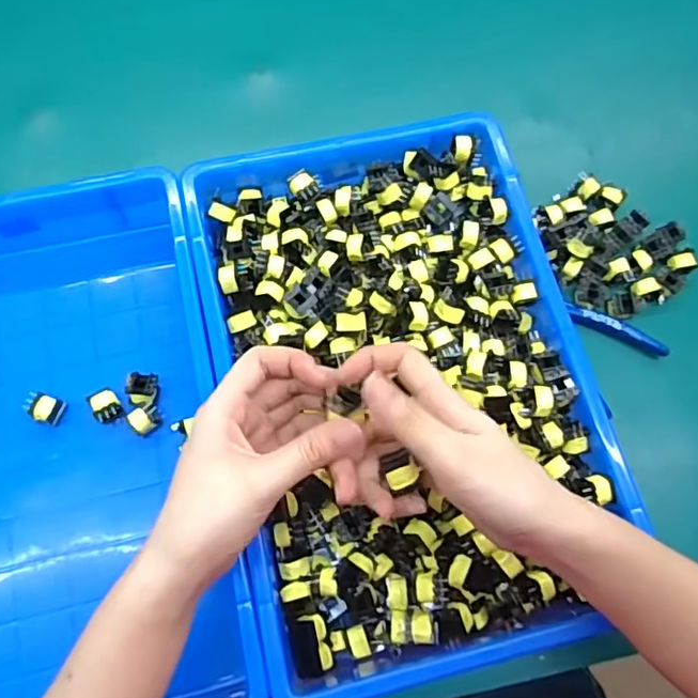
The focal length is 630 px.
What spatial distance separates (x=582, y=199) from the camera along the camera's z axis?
51.7cm

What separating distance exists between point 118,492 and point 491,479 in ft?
0.882

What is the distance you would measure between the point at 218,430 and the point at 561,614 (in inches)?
9.88

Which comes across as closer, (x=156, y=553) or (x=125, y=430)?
(x=156, y=553)

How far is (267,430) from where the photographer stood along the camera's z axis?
0.349 metres

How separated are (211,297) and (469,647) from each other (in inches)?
10.83

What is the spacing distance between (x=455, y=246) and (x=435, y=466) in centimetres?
20.8

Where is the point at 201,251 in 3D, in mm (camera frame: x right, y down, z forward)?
(-103, -68, 438)

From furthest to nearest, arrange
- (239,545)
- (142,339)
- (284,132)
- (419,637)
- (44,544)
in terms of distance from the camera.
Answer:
(284,132), (142,339), (44,544), (419,637), (239,545)

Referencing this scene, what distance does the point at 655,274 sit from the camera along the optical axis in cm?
49.6

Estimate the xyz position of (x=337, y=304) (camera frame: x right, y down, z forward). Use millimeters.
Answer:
(-8, -32, 438)

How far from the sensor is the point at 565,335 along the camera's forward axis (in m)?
0.429

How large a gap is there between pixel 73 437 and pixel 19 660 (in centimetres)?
14.3

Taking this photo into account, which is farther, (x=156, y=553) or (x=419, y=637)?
(x=419, y=637)

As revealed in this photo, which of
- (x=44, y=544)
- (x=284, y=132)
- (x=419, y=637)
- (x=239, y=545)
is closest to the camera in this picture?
(x=239, y=545)

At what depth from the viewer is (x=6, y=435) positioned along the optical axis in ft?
1.476

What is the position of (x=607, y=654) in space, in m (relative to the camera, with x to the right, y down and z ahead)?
(0.170, 0.201, 0.422)

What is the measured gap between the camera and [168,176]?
0.455 meters

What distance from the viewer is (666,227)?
0.505 meters

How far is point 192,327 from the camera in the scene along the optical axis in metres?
0.422

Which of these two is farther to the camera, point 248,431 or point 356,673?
point 356,673

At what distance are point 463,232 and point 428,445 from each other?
20.9 centimetres

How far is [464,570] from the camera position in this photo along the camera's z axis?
37.3 cm
